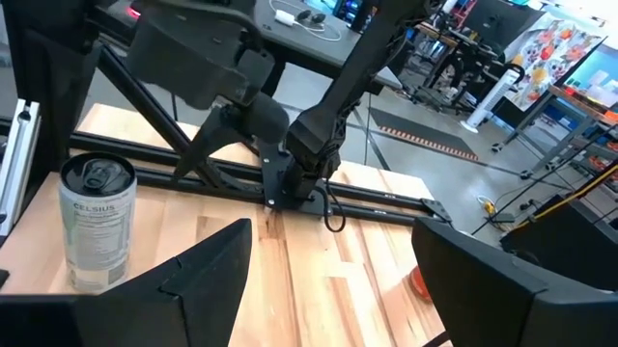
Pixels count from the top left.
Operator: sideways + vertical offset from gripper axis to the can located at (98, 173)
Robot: 18.8 cm left, 3.6 cm down
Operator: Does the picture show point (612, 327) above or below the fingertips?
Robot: below
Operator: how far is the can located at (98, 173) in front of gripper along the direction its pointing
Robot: around 15.2 cm
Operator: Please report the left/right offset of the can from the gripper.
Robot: 18.8 cm left
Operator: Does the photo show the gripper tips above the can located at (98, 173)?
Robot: no
